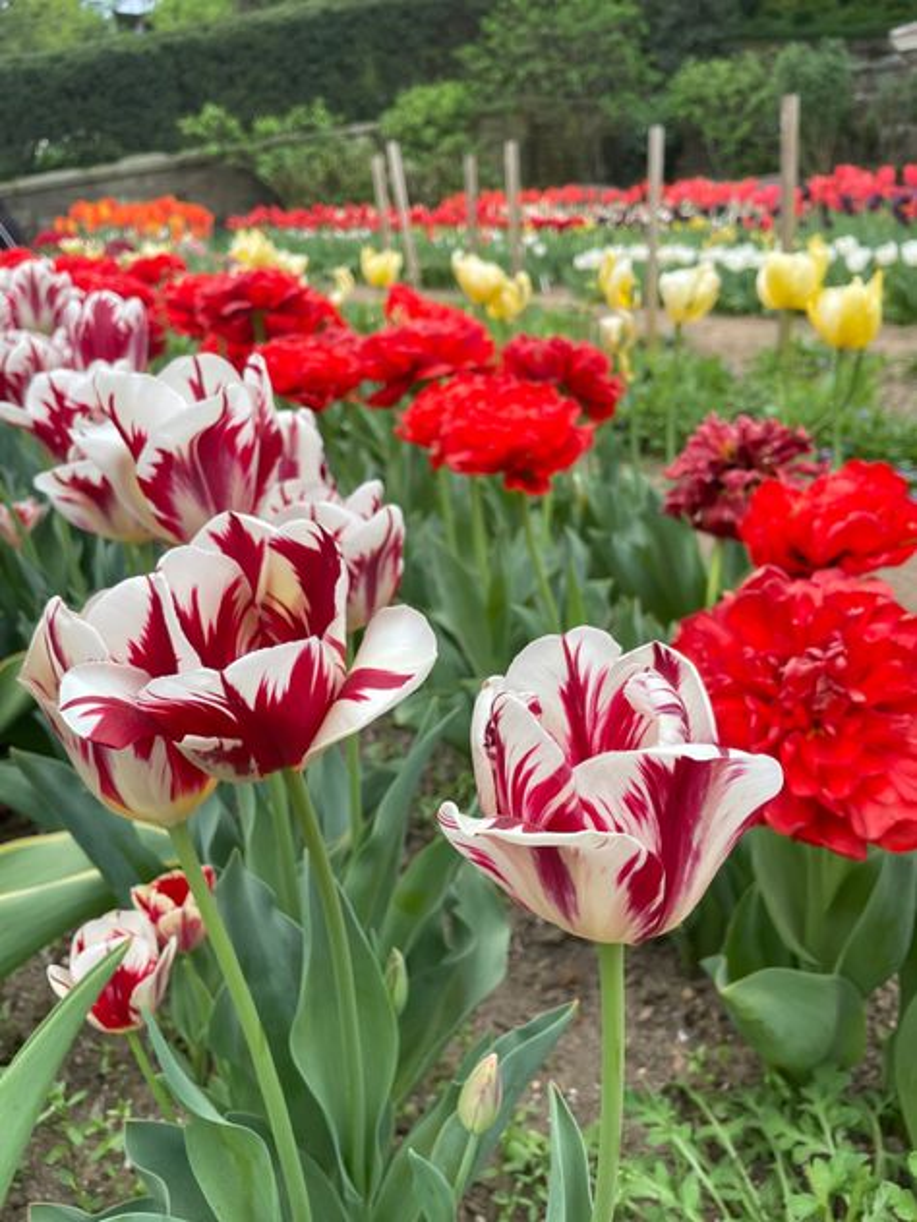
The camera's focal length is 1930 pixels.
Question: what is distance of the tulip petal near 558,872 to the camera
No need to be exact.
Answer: 56 cm

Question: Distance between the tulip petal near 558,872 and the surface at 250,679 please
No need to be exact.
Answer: 11 cm

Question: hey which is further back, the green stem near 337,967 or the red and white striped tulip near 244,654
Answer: the green stem

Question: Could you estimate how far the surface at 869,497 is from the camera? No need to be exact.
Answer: 93 cm

